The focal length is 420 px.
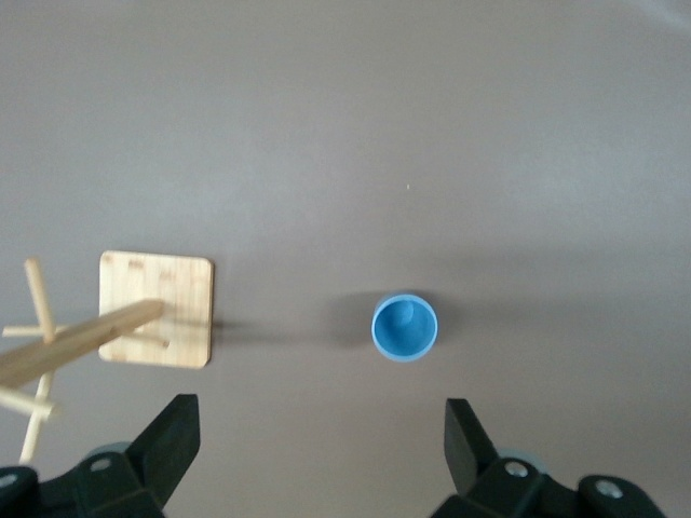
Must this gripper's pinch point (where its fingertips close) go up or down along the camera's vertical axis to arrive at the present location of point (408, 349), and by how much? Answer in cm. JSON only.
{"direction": "down", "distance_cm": 4.6}

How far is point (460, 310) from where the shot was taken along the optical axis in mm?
610

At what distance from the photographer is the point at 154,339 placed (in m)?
0.457

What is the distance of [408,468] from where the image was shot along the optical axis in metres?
0.632

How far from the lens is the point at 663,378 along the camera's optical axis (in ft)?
2.016

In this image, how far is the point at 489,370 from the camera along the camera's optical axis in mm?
617

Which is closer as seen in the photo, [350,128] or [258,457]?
[350,128]

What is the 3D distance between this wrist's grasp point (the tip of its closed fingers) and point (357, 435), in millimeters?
505

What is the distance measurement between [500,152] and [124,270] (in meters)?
0.563

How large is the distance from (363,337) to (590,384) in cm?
34.5

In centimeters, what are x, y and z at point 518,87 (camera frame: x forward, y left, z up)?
(57.9, -23.7, 24.5)

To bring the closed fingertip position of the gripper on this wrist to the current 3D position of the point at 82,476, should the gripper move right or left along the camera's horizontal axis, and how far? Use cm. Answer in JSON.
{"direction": "left", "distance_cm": 5.7}

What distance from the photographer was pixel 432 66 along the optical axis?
0.578 meters

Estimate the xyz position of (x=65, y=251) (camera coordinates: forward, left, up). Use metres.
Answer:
(0.609, 0.416, 0.017)

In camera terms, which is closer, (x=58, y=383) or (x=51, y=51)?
(x=51, y=51)

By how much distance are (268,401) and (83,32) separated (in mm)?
588

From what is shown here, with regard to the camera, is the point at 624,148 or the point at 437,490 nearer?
the point at 624,148

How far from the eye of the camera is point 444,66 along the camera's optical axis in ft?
1.897

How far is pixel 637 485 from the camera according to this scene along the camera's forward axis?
2.061ft

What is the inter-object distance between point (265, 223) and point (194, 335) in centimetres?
19.2

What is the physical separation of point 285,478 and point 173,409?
1.878 feet

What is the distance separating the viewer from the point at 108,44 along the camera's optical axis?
0.581 meters

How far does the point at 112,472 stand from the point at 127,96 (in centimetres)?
61.5

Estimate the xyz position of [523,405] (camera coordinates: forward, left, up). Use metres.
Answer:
(0.621, -0.260, -0.211)

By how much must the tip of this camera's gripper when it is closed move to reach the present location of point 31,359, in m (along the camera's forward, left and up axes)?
(0.192, 0.262, -0.021)
